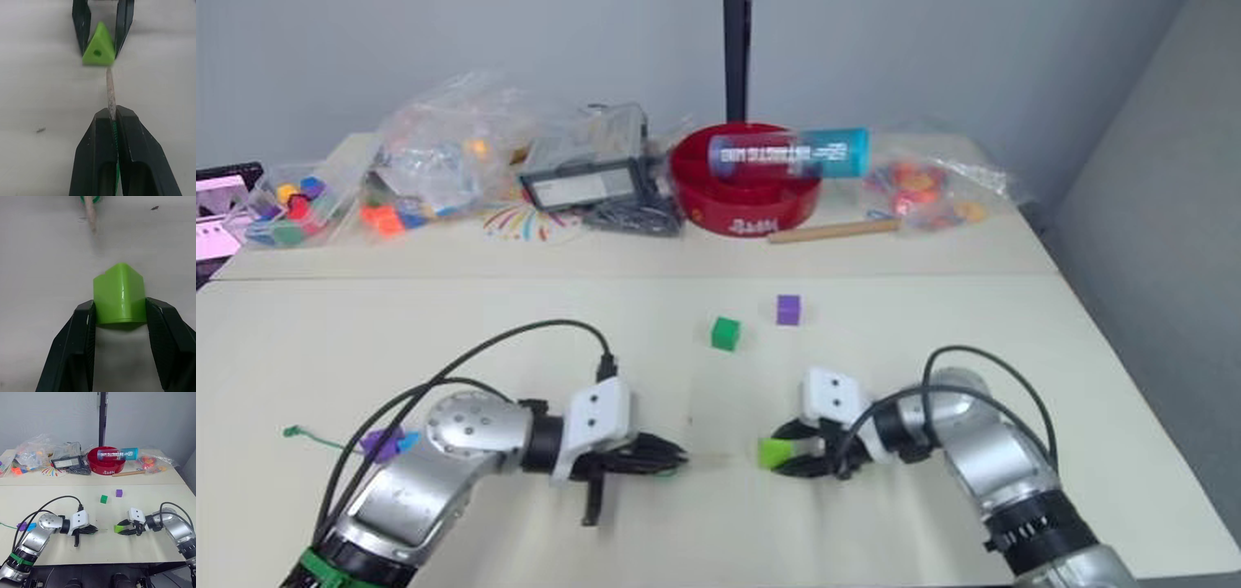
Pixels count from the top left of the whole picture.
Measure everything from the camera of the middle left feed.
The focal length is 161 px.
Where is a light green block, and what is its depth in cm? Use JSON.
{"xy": [119, 294], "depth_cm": 8.2}
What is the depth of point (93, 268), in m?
0.109
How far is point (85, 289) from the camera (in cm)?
10.5
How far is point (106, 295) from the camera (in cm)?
8.8
